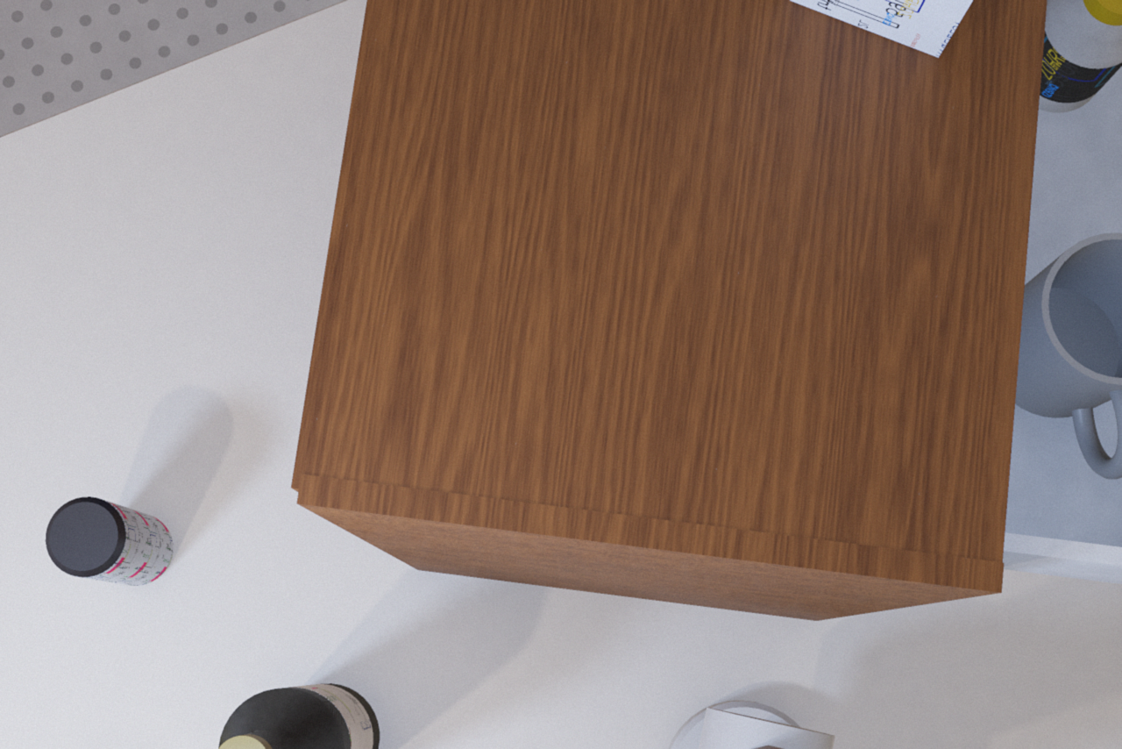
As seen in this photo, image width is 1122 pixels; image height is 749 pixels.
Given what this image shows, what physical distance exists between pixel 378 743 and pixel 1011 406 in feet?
2.056

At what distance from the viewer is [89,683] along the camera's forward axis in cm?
116.7

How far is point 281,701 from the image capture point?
0.965m

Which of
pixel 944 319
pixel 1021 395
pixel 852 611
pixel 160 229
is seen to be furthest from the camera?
pixel 160 229

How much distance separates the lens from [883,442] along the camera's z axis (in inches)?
26.44

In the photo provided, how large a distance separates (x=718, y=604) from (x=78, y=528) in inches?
17.00

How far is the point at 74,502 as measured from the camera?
41.59 inches

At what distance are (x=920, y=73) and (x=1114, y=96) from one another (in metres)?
0.180

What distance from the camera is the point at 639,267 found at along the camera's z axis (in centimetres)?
68.6

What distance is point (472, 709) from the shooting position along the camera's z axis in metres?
1.161

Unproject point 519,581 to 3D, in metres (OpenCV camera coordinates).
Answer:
(-0.030, 0.146, 1.140)

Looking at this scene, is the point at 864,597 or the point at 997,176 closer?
the point at 997,176

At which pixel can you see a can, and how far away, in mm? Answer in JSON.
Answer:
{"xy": [108, 542], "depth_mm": 1051}

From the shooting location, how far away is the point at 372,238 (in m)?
0.689

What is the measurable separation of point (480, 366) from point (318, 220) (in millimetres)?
579

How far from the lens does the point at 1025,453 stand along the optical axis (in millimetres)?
794

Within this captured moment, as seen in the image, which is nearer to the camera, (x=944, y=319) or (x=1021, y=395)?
(x=944, y=319)

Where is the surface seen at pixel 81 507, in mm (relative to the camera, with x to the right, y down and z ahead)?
(-314, 87, 1055)
